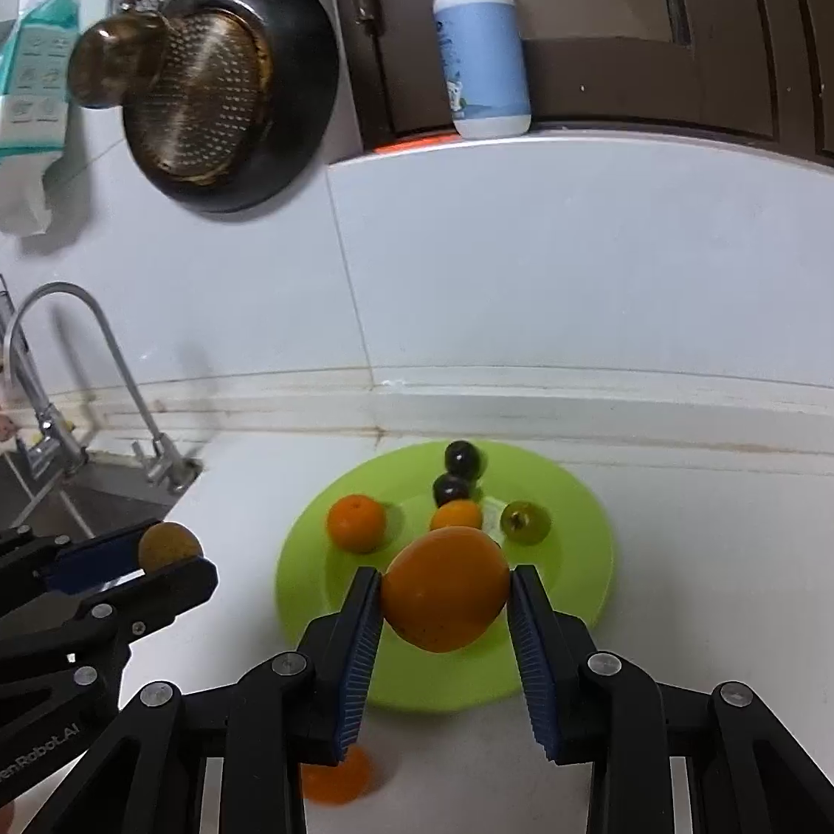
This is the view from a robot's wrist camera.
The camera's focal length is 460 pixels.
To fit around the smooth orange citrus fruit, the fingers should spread 34 mm.
